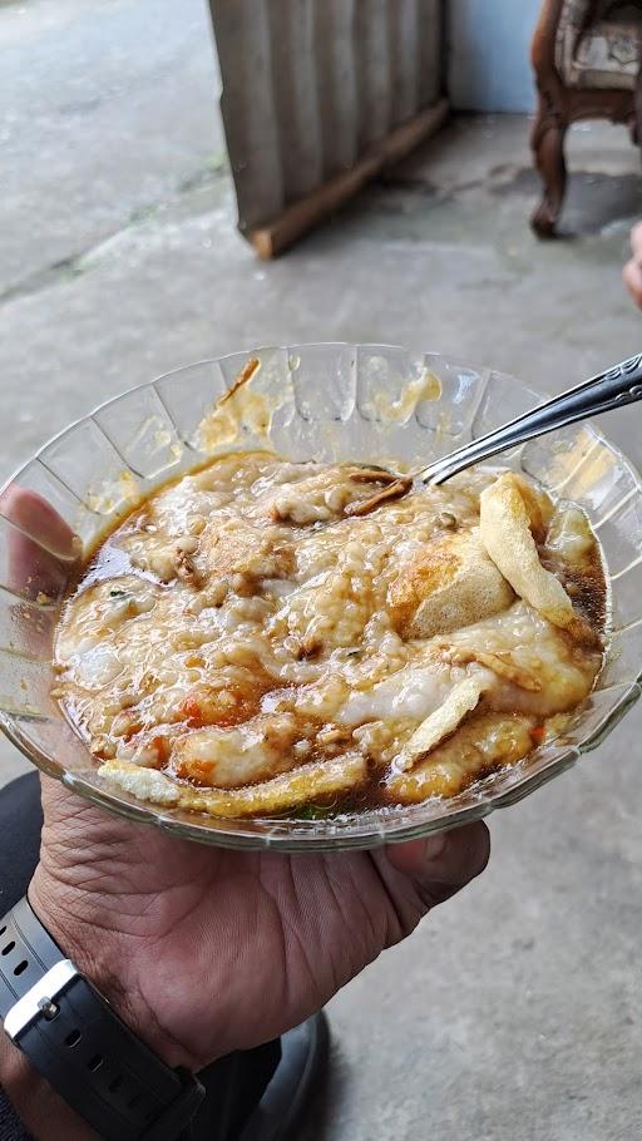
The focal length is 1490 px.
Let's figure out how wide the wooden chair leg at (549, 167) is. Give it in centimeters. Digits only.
5

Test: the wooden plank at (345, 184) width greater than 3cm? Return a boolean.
true

